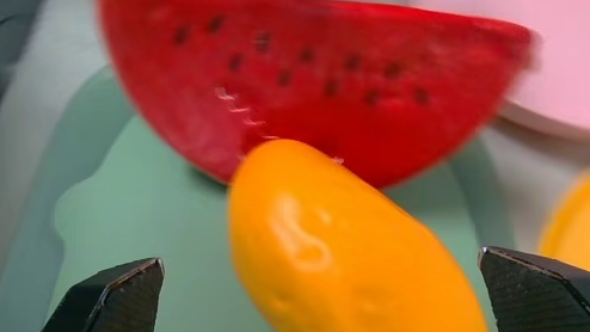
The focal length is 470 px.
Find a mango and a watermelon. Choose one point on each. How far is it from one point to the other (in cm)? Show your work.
Mango: at (364, 294), depth: about 13.2 cm
Watermelon: at (229, 67), depth: about 17.7 cm
Difference across the image: about 9.0 cm
Depth difference = 17.7 - 13.2 = 4.5 cm
Distance = sqrt(difference across the image^2 + depth difference^2) = sqrt(9.0^2 + 4.5^2) = 10.1 cm
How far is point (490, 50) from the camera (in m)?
0.17
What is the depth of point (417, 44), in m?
0.17
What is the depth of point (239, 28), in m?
0.17
